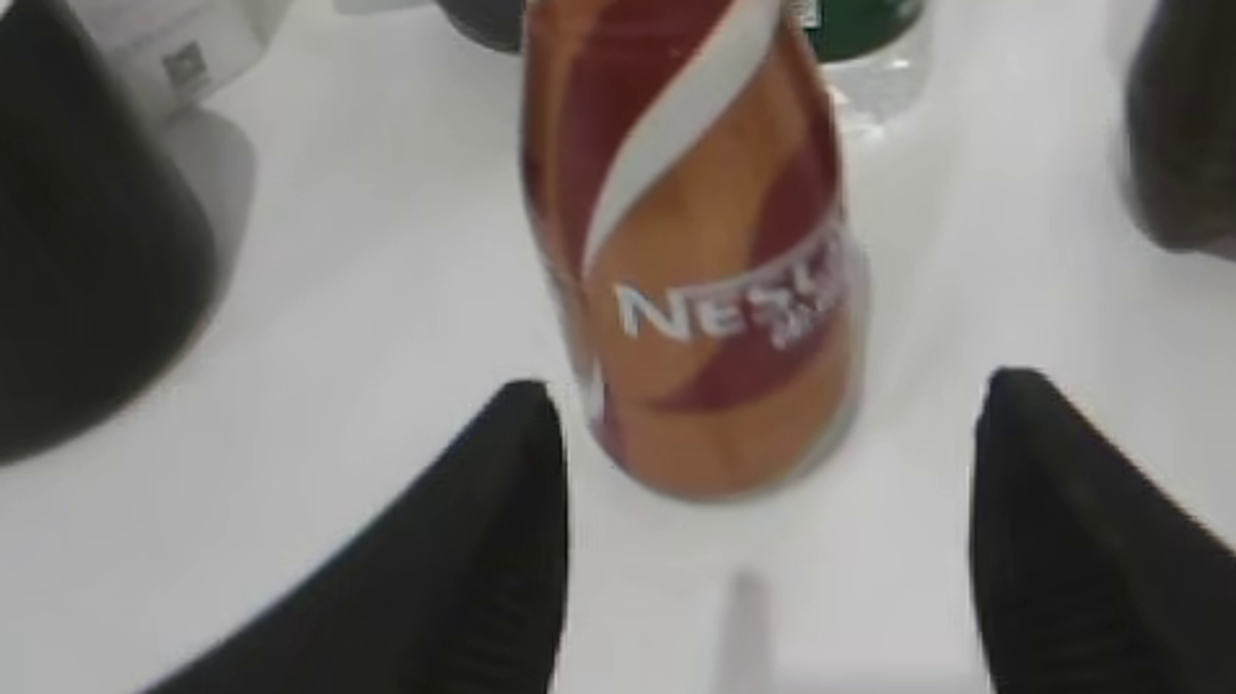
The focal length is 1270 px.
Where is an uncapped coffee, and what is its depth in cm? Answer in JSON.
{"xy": [693, 156], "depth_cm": 19.2}
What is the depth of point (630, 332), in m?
0.208
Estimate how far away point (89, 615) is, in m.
0.244
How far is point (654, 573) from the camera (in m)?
0.231
